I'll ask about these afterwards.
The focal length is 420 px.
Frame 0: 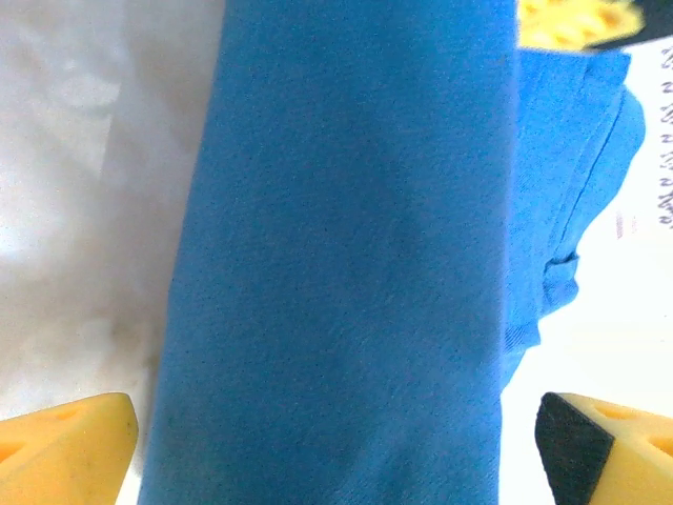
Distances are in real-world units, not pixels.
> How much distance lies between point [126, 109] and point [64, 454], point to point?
About 0.084 metres
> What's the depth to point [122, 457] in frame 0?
About 0.089 metres
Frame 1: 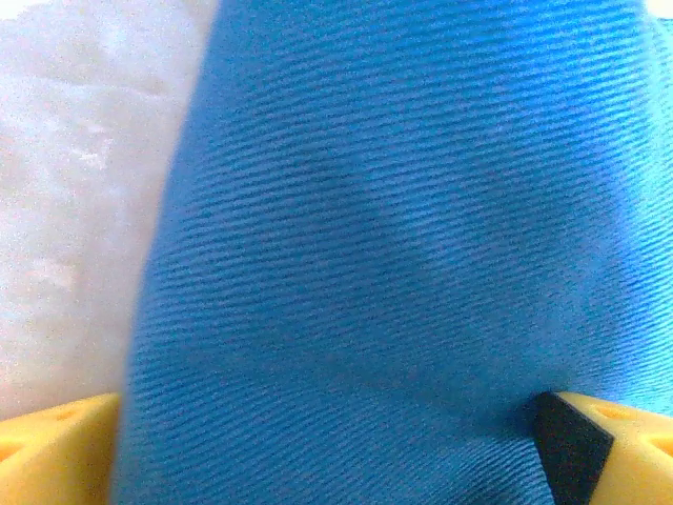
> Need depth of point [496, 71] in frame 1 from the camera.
About 0.082 metres
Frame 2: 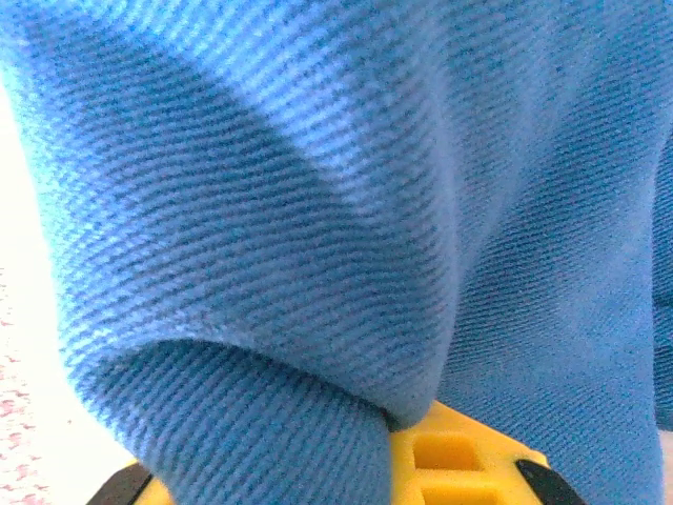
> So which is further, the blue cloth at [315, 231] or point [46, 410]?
Point [46, 410]
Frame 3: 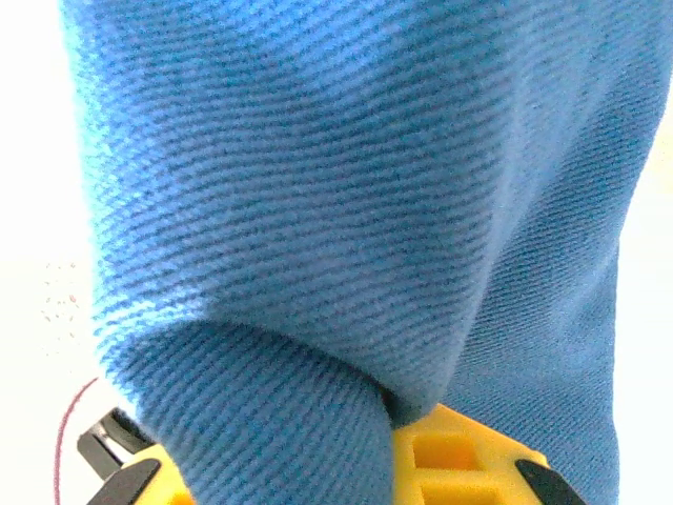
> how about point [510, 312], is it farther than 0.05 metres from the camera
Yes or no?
Yes
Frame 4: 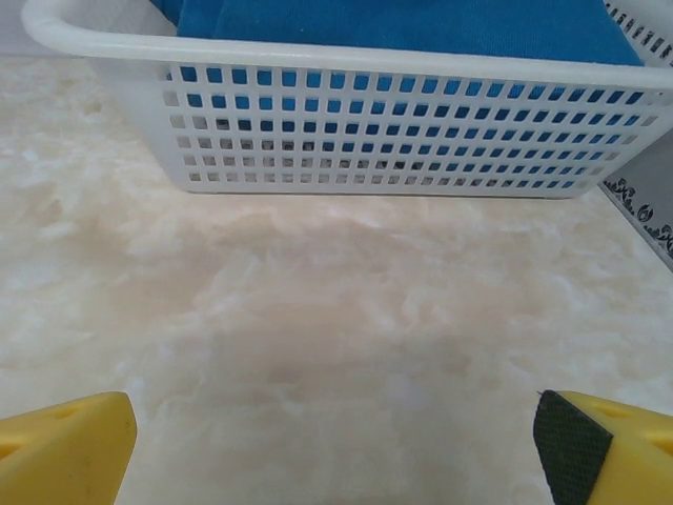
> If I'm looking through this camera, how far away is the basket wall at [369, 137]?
About 0.219 metres
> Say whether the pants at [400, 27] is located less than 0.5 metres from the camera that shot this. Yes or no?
Yes
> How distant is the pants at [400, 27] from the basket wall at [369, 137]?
About 0.063 metres
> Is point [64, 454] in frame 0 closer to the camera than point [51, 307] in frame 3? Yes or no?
Yes
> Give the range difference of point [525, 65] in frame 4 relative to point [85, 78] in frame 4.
About -0.165 metres
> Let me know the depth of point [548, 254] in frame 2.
About 0.102 metres
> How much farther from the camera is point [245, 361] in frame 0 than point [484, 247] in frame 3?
0.040 metres
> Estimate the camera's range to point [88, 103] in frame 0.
About 0.103 metres
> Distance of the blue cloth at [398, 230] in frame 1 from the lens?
About 0.083 metres
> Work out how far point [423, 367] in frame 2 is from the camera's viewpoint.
About 0.067 metres
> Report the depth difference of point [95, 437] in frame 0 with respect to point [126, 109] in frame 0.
About -0.030 metres
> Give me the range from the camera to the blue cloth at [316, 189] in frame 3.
About 0.058 metres
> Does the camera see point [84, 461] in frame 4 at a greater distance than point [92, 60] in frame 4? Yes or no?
No
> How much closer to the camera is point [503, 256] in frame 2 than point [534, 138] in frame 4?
0.124 metres
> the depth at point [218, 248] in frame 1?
About 0.083 metres
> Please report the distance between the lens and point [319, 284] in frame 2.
About 0.062 metres
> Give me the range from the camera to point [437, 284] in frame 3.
About 0.062 metres
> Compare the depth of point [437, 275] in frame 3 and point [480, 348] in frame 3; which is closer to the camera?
Point [437, 275] in frame 3
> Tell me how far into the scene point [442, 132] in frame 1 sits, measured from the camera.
About 0.083 metres
